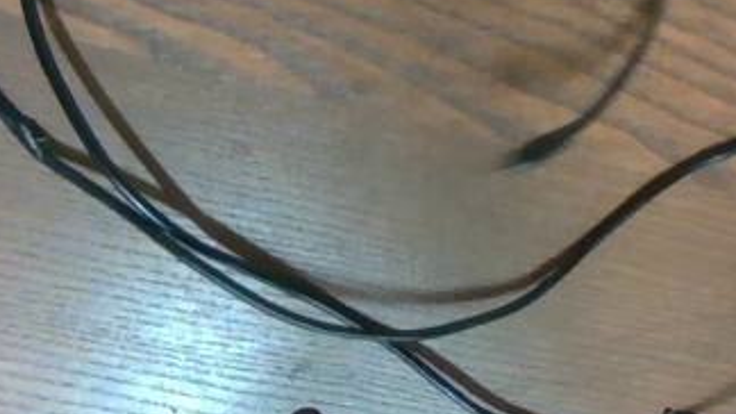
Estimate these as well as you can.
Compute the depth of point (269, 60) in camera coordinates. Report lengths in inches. about 11.1 inches
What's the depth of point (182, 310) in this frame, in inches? about 11.8 inches
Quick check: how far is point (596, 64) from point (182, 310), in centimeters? about 18.9 centimeters
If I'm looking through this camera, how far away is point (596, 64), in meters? about 0.288 meters
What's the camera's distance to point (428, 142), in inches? about 11.5 inches
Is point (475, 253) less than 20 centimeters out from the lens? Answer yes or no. no
